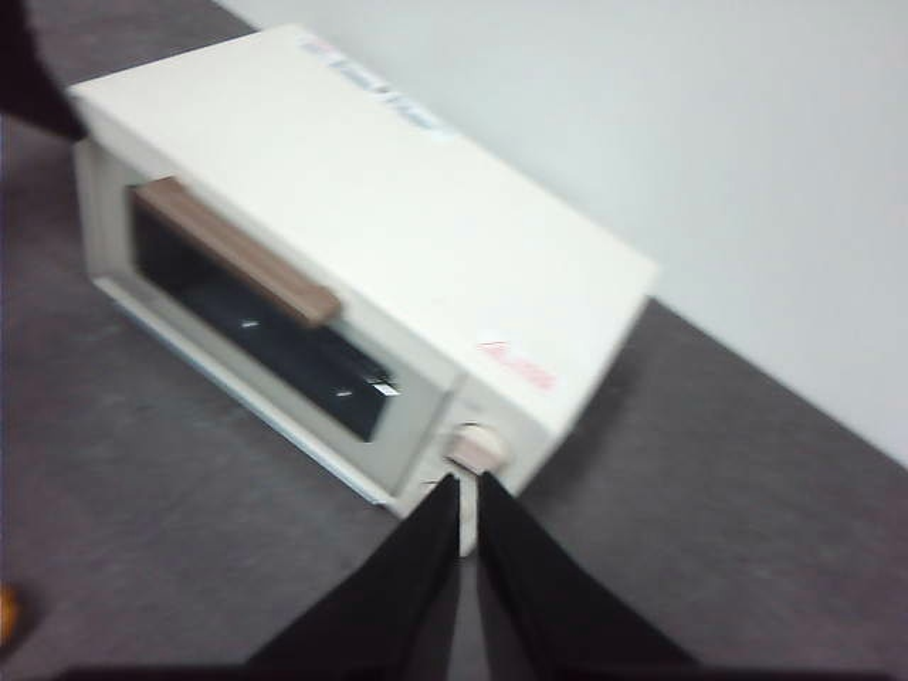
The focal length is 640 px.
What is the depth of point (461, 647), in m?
0.460
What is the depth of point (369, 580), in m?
0.080
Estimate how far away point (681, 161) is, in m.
0.715
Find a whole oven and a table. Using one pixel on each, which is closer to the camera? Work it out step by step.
Whole oven: pixel (356, 241), depth ≈ 38.5 cm
Table: pixel (144, 527), depth ≈ 43.5 cm
Comparison: 38.5 < 43.5
Answer: whole oven
